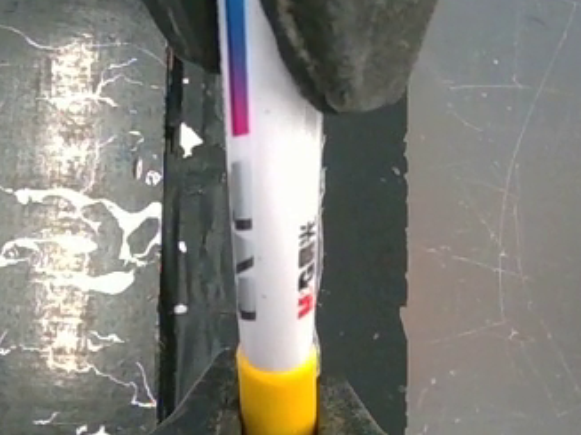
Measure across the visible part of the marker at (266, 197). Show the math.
Physical size ≈ 1.0 cm
Opposite edges: (230, 199), (321, 194)
Apparent size = √((321 - 230)² + (199 - 194)²) = 91 px
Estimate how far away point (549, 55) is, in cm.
43.7
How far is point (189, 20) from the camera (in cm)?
7.2
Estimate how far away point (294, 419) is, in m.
0.11
